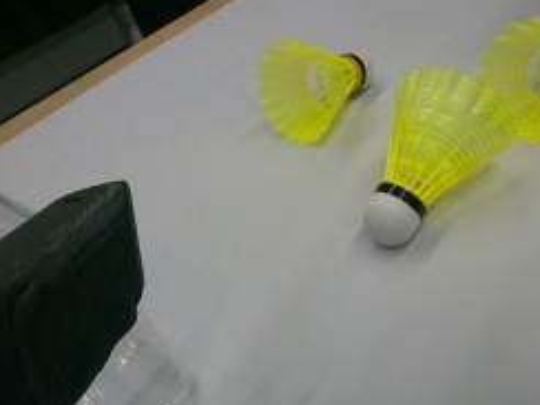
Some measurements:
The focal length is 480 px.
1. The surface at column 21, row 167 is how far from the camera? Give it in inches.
approximately 15.7 in
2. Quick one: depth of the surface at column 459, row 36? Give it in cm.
approximately 37.2 cm
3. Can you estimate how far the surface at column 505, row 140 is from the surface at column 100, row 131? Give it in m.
approximately 0.313 m
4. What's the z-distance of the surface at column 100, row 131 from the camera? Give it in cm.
approximately 41.0 cm
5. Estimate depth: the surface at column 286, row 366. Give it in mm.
approximately 195 mm
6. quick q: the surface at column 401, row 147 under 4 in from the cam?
nope
